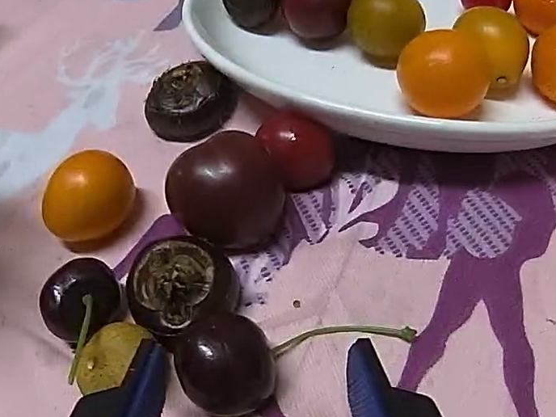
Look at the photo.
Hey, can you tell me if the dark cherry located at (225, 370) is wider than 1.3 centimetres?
yes
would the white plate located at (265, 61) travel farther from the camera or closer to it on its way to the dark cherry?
closer
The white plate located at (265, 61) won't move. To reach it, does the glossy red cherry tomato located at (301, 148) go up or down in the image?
up
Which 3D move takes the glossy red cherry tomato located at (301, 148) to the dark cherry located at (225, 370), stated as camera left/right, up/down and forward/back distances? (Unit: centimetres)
2.5 centimetres to the left, 6.8 centimetres down, 5.1 centimetres back
